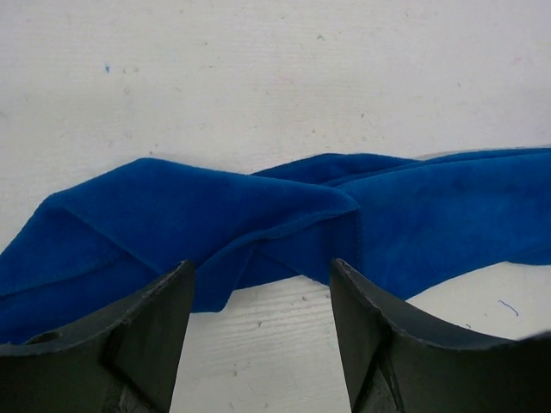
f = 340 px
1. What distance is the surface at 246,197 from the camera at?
8.7 inches
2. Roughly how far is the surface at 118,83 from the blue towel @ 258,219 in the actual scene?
5.2 inches
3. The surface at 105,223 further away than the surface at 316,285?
no
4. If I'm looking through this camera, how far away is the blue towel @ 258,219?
8.8 inches
